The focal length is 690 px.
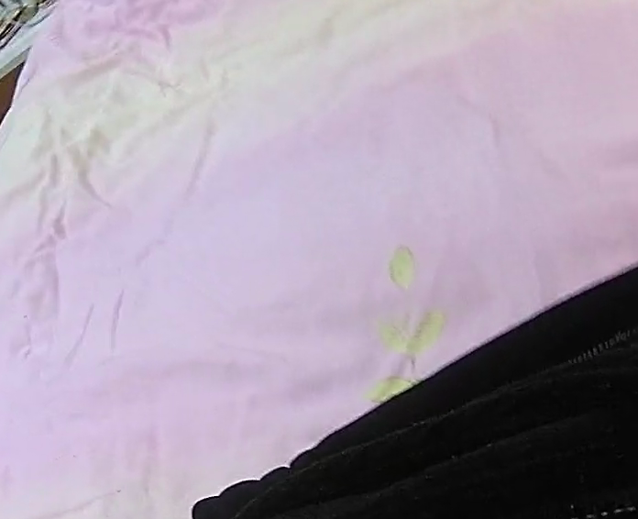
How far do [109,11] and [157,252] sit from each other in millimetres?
431

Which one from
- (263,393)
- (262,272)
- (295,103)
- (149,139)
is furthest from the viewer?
(149,139)

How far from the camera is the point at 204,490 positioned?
32.9 cm

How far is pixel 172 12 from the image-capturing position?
0.690 meters

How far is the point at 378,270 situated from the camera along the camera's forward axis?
366 mm

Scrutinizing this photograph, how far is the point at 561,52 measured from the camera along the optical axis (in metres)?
0.399

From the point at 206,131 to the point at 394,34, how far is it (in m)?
0.162

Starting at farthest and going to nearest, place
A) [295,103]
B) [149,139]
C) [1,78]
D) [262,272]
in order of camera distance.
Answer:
[1,78]
[149,139]
[295,103]
[262,272]

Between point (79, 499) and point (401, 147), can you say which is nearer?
point (79, 499)

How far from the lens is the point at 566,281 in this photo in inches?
12.21

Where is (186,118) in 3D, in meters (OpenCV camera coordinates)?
(-0.106, -0.119, 0.559)

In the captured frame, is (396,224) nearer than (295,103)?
Yes

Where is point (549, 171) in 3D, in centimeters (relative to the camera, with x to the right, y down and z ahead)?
(12.2, -5.1, 35.2)

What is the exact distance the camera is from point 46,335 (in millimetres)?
470

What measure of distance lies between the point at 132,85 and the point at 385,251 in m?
0.385

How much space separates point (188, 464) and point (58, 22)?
0.667 m

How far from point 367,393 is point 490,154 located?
0.506 ft

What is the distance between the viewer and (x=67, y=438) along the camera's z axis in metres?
0.394

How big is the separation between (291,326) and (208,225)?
0.395 feet

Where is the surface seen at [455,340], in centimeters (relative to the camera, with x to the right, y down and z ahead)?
(6.4, 3.7, 31.9)

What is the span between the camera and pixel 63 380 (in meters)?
0.431

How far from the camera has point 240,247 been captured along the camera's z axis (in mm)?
429
